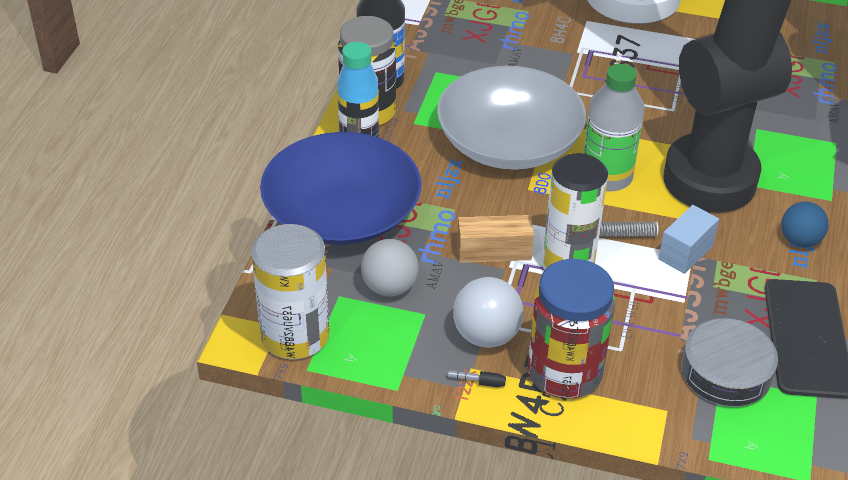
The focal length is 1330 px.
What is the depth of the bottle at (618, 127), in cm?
135.5
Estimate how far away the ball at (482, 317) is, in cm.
127.1
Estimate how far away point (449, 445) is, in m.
2.254
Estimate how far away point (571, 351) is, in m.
1.180
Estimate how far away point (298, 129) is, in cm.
283.8
